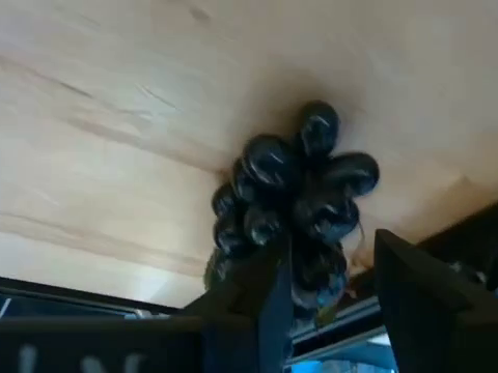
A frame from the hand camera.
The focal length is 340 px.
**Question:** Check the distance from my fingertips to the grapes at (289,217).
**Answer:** 1.7 centimetres

